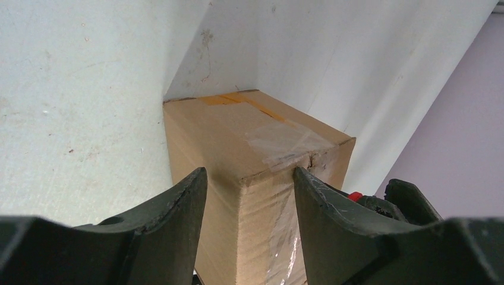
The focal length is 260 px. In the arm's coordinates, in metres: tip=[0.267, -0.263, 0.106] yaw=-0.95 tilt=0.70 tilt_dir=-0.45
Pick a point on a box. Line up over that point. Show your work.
Box: at (238, 133)
Going straight down, the gripper lands at: (249, 173)
Error right in the picture ≈ 0.010 m, after correcting for the viewing angle (in raw pixels, the point is left of the landing spot)
Error up in the picture ≈ 0.011 m
Picture right, in the arm's axes = (cos(yaw), sin(yaw)) = (cos(-0.95), sin(-0.95)) = (0.582, -0.813)
Picture up, in the arm's axes = (-sin(yaw), cos(yaw)) = (0.813, 0.582)
Move = error right × picture right + error up × picture up = 0.010 × (0.582, -0.813) + 0.011 × (0.813, 0.582) = (0.015, -0.002) m
New position = tip + move = (0.267, -0.263) + (0.015, -0.002) = (0.282, -0.265) m
Distance to move = √(0.015² + (-0.002)²) = 0.015 m
Lined up to begin with (within 0.02 m)? 0.015 < 0.02, so yes
